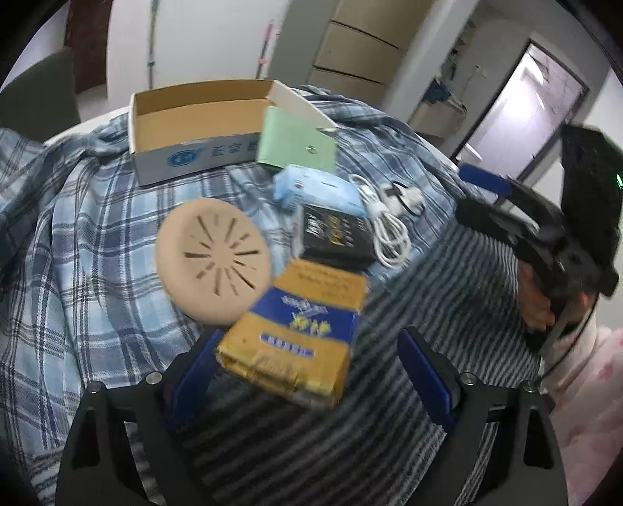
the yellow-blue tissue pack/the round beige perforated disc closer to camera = the yellow-blue tissue pack
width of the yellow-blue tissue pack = 0.053 metres
